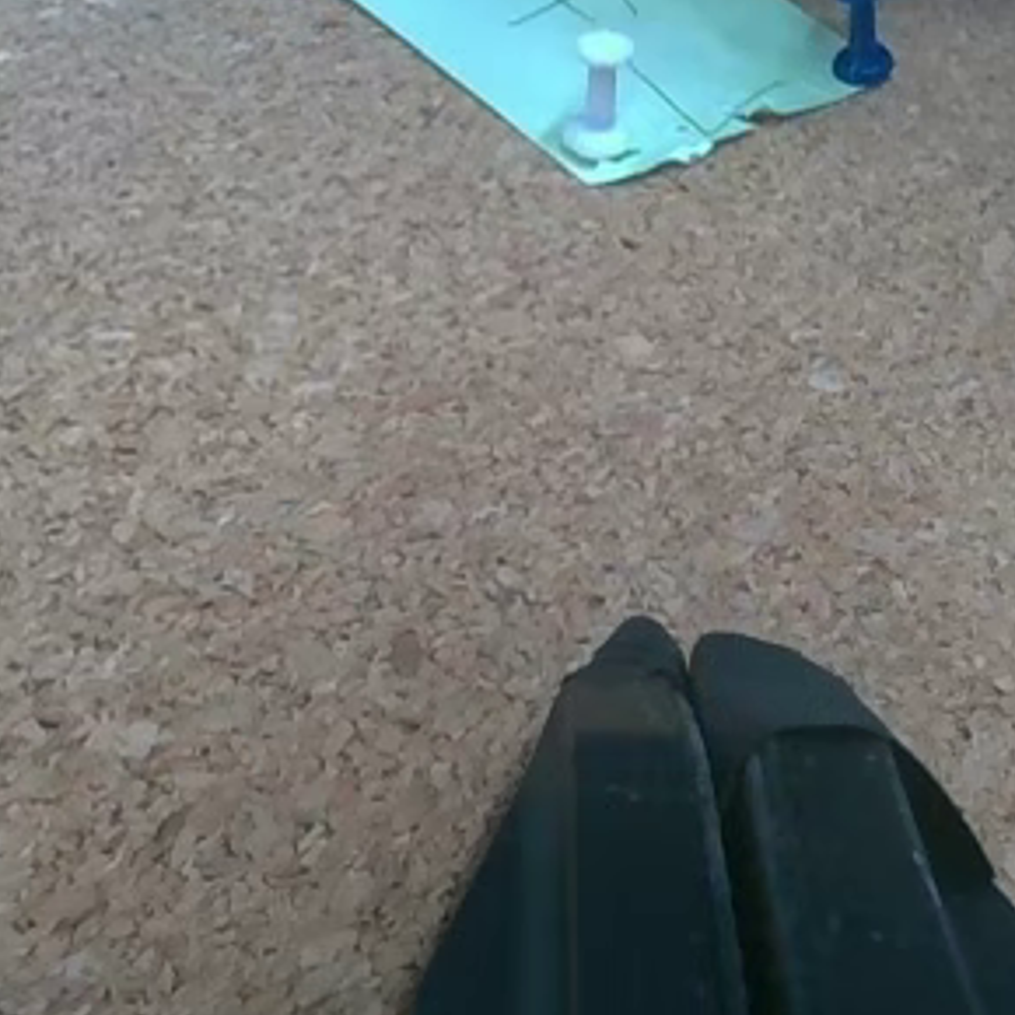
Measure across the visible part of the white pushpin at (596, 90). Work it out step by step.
Actual span ≈ 1.4 cm
Edges: (596, 33), (596, 159)
Span in pixels = 159 - 33 = 126 px
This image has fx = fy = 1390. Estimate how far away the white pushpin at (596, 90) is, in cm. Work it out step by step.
Depth = focal length × actual span / span in pixels = 1390 × 1.4 / 126 = 15.4 cm
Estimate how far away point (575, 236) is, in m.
0.147
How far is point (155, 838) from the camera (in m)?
0.096
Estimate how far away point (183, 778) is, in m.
0.099
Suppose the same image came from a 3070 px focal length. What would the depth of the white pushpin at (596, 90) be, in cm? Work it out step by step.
Depth = focal length × actual span / span in pixels = 3070 × 1.4 / 126 = 34.1 cm
